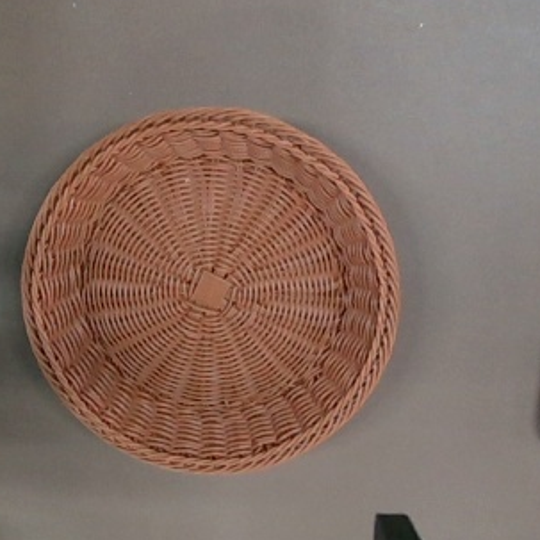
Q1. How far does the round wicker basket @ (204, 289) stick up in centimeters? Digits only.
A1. 5.5

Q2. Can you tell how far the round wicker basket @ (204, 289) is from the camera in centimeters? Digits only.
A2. 57.7

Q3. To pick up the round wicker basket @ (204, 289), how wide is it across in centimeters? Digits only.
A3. 29.1

